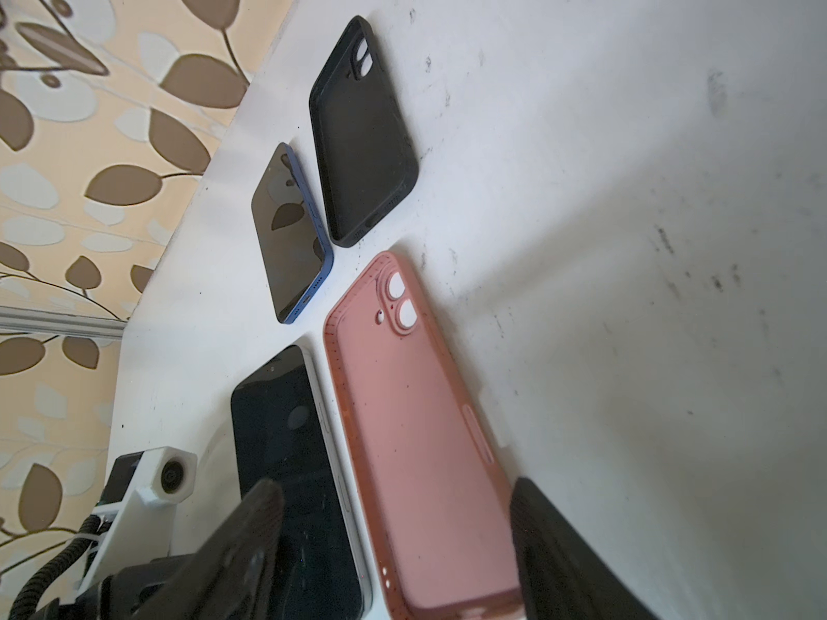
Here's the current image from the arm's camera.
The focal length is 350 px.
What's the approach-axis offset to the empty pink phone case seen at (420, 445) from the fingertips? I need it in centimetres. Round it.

5 cm

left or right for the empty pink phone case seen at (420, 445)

right

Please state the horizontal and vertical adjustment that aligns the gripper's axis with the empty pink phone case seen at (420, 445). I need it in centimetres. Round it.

right 1 cm, down 4 cm

